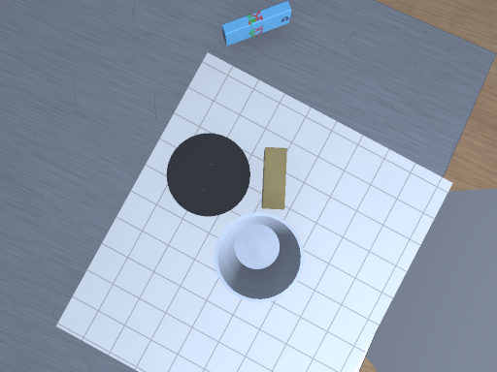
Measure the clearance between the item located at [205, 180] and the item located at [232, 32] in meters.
0.098
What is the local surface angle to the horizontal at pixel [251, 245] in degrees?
0
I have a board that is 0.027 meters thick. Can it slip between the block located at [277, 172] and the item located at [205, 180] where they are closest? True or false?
false
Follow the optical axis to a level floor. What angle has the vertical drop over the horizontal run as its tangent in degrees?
88
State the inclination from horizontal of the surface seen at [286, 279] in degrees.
82
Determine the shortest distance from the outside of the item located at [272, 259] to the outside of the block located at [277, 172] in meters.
0.010
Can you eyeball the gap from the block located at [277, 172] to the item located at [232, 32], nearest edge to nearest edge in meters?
0.123
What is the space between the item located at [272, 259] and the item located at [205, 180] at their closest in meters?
0.020
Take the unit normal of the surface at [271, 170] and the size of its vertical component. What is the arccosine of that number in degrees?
0
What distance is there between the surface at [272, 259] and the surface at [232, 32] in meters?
0.240
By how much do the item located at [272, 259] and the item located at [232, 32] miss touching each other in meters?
0.189
